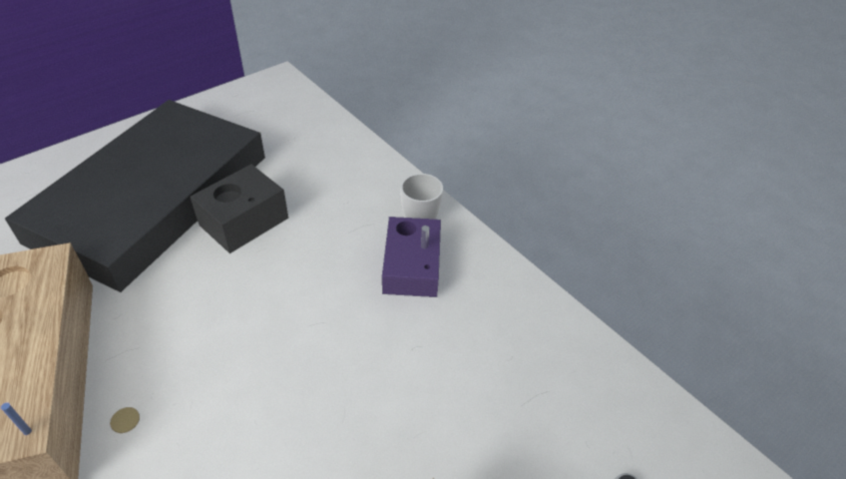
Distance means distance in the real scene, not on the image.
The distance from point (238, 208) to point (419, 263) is 20 centimeters.
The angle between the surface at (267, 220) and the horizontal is 90 deg.
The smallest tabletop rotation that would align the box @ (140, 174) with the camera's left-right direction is 64 deg.
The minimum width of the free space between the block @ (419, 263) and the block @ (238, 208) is 11 centimeters.
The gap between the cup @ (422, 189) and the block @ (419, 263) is 1 centimeter.
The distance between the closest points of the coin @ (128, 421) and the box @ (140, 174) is 13 centimeters.
